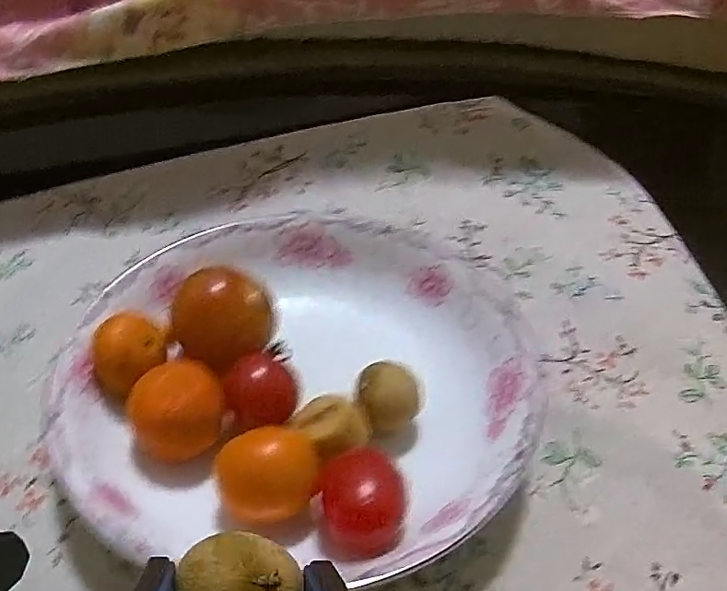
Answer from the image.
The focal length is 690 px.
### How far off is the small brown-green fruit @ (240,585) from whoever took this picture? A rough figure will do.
5 inches.

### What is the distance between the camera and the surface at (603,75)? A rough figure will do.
16 inches.

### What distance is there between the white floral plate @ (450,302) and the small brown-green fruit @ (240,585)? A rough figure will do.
7 inches.

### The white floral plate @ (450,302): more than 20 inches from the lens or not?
No.

